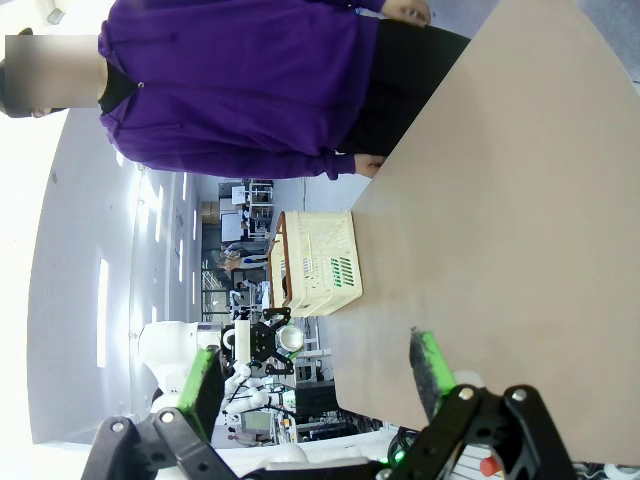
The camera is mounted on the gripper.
**Question:** The spot at pixel x=537, y=177 is it farther from camera than the spot at pixel x=418, y=97?
**Answer:** no

**Question:** Would you say the spot at pixel x=93, y=246 lies more than 500 centimetres from where the camera is?
**Answer:** no

**Question:** ok so the spot at pixel x=596, y=253 and the spot at pixel x=230, y=340, which one is further away from the camera in this shot
**Answer:** the spot at pixel x=230, y=340

**Question:** how far is the spot at pixel x=418, y=97 from the spot at pixel x=93, y=246 in real life
Say it as you would aloud.
**Answer:** three hundred twenty-five centimetres

**Question:** distance camera the spot at pixel x=443, y=112
Say it as you would aloud.
**Answer:** fifty-eight centimetres

**Question:** how far is it the spot at pixel x=230, y=340 to the spot at pixel x=537, y=177
Say it as you would aloud.
**Answer:** fifty-seven centimetres

**Question:** What's the camera's distance to the spot at pixel x=89, y=140? Say it as you would aloud.
**Answer:** two hundred eighty-six centimetres

**Question:** How far is the spot at pixel x=596, y=253 located from the spot at pixel x=443, y=112? Say it as you would aloud.
**Answer:** thirty-eight centimetres

